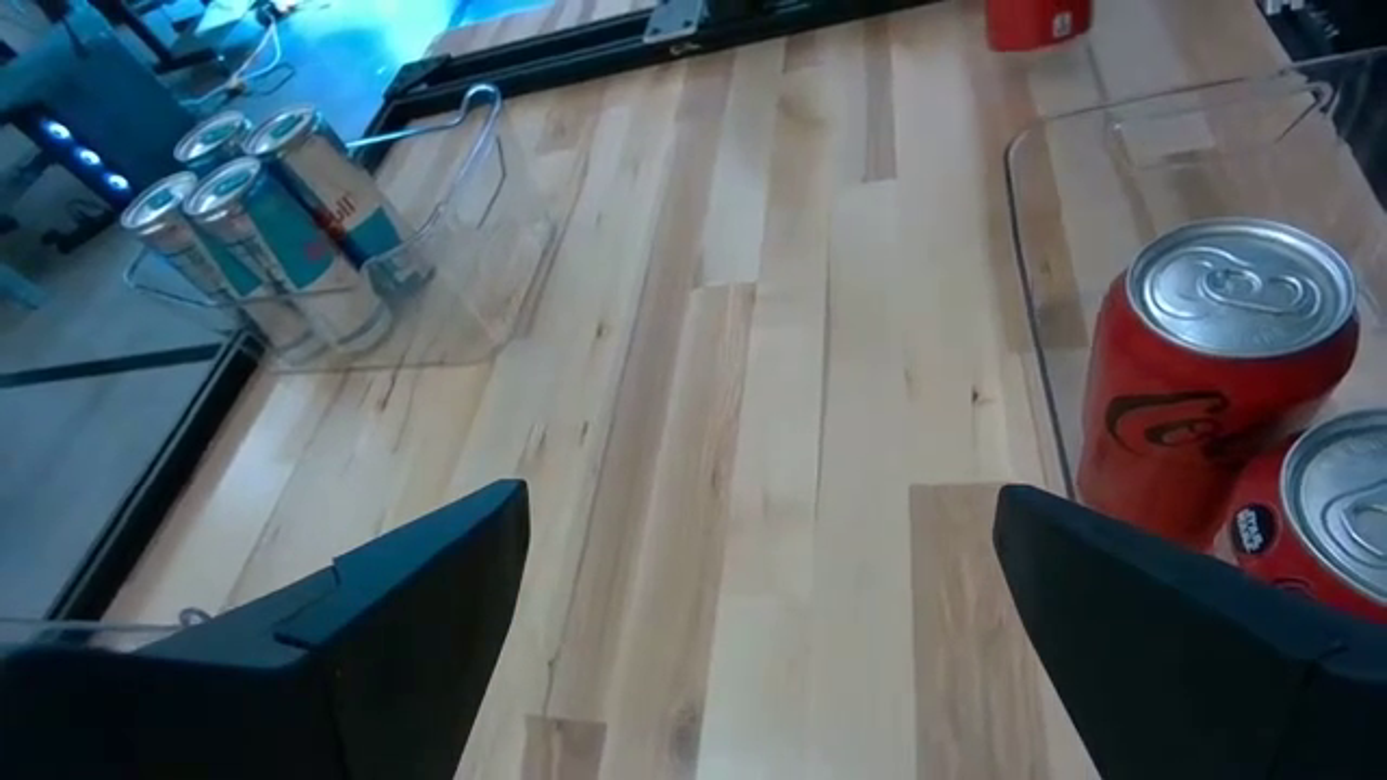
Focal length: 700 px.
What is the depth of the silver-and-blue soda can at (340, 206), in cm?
48.1
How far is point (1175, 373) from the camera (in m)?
0.197
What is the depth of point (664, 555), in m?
0.350
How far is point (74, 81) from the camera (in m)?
2.606
